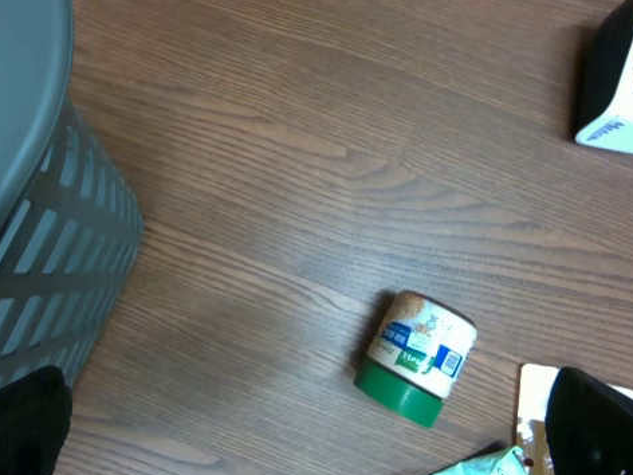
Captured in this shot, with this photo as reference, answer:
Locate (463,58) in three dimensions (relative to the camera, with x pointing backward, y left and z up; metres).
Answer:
(-0.417, -0.137, 0.168)

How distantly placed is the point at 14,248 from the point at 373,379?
0.25 metres

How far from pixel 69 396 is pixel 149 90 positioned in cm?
34.5

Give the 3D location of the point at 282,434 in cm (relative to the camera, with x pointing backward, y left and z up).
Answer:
(-35.7, 2.9, -16.2)

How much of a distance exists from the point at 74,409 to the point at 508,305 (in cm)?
37.8

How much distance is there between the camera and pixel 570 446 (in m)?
0.09

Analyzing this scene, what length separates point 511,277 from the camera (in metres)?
0.40

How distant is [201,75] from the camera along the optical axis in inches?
15.19

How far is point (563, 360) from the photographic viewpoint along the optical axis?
1.286ft

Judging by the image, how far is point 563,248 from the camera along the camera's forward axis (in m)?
0.41

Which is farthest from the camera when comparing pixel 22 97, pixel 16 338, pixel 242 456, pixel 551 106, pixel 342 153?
pixel 551 106

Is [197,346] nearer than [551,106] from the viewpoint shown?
Yes

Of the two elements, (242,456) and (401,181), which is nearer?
(242,456)

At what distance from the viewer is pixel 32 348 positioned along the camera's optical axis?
0.636 feet

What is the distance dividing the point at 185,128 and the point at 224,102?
0.136 feet

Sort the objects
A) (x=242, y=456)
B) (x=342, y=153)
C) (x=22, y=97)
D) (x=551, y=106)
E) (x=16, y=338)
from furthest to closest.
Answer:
1. (x=551, y=106)
2. (x=342, y=153)
3. (x=242, y=456)
4. (x=16, y=338)
5. (x=22, y=97)

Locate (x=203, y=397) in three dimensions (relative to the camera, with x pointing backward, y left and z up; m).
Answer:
(-0.353, 0.094, -0.132)

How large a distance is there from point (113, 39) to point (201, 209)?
17.6 centimetres

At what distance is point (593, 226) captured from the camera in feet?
1.35

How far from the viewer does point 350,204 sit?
38.7cm

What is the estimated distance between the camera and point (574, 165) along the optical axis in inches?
16.37

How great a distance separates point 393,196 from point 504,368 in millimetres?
177

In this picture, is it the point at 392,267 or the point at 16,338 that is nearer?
the point at 16,338
